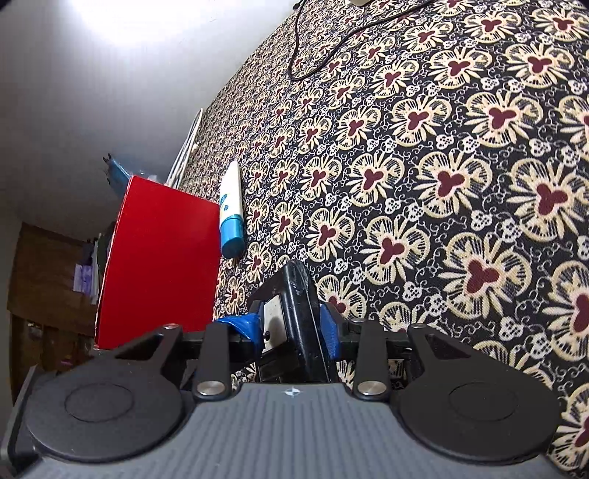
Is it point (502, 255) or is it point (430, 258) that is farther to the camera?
point (430, 258)

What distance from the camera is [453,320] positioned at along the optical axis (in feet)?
0.338

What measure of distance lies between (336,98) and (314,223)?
4.43 inches

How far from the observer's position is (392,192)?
0.149m

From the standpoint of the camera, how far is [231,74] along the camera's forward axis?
1.824 ft

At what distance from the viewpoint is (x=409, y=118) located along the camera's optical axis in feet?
0.484

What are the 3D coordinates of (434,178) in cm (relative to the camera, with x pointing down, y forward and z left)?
(-3.2, 12.8, -7.3)

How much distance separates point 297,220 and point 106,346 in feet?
0.740

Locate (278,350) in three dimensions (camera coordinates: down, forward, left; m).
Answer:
(0.058, 0.137, 0.008)

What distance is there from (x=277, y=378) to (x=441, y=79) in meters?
0.200

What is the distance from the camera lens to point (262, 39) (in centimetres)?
45.9

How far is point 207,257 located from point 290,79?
239 millimetres

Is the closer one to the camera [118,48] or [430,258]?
[430,258]

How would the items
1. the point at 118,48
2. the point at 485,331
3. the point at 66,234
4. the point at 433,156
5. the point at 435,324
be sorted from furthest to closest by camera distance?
the point at 66,234, the point at 118,48, the point at 433,156, the point at 435,324, the point at 485,331

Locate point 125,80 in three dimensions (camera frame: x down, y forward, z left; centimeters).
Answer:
(-42.8, 54.1, 45.2)

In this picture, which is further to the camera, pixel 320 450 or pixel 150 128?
pixel 150 128

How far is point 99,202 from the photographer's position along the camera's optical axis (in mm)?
1265

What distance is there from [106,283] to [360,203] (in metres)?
0.244

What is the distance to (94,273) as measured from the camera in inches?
44.99

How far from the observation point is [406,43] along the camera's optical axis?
0.518ft

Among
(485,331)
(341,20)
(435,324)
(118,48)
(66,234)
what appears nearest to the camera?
(485,331)

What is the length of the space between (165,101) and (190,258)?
58.2cm

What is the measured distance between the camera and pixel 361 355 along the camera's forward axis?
0.236 ft
